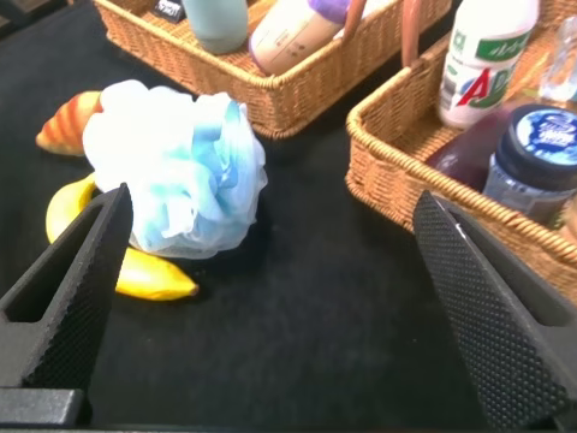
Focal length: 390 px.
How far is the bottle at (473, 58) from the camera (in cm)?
28.4
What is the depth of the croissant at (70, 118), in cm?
43.2
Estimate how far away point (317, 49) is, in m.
0.380
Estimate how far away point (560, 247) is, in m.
0.206
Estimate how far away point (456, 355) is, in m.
0.247
